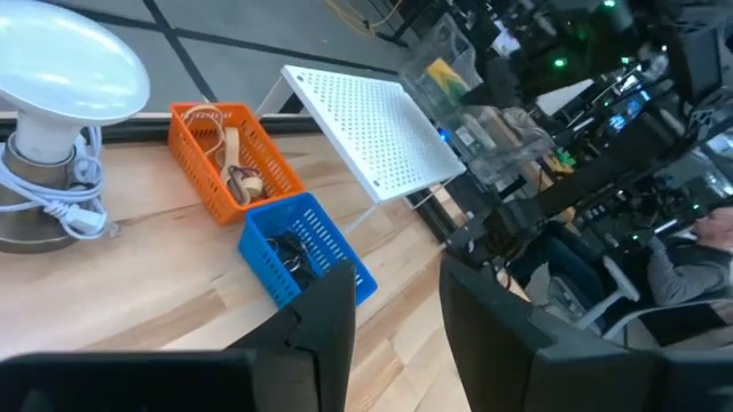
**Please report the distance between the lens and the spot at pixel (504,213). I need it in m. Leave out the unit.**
0.699

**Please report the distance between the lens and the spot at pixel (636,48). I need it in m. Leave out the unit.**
0.382

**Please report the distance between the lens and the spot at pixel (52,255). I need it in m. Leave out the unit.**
0.309

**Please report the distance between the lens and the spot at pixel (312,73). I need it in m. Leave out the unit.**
0.515

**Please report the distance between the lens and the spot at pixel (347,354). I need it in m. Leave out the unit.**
0.085

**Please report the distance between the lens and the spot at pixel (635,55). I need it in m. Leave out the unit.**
0.386

